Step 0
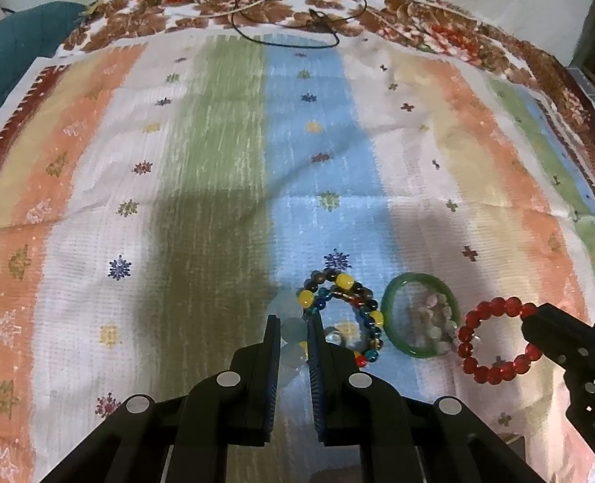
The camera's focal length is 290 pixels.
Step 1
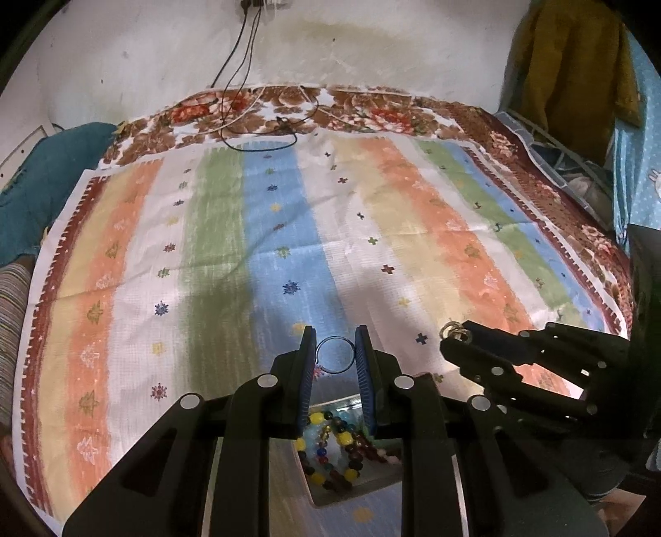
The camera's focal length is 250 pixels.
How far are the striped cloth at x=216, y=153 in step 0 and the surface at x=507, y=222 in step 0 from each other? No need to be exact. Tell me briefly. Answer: 35 centimeters or so.
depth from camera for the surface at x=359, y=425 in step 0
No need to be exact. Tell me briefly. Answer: I'd estimate 6 centimeters.
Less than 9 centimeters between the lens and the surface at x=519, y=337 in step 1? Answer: Nope
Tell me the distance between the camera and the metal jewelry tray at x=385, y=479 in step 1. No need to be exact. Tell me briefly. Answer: 19 centimeters from the camera.
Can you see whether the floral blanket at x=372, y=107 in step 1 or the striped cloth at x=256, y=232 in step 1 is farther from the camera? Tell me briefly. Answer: I think the floral blanket.
